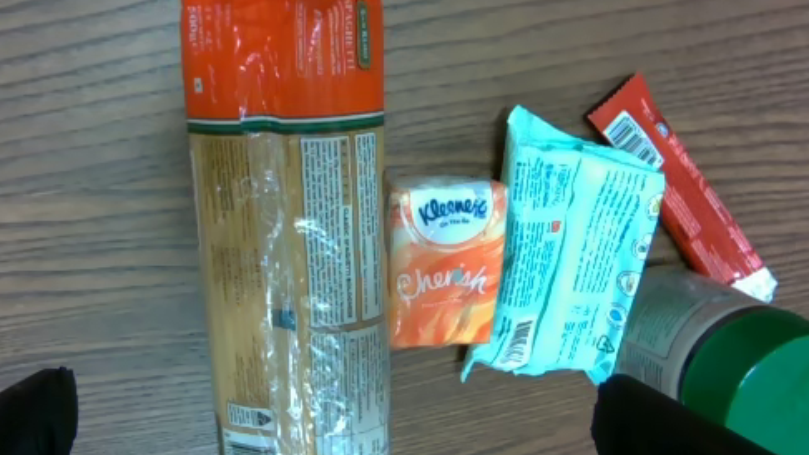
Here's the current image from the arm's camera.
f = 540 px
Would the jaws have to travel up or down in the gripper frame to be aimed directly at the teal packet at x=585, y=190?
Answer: down
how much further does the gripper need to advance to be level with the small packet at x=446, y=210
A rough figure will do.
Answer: 13 cm
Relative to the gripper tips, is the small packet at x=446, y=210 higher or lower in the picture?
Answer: higher
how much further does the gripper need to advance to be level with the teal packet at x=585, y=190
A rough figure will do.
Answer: 14 cm
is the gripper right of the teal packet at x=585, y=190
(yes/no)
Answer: no
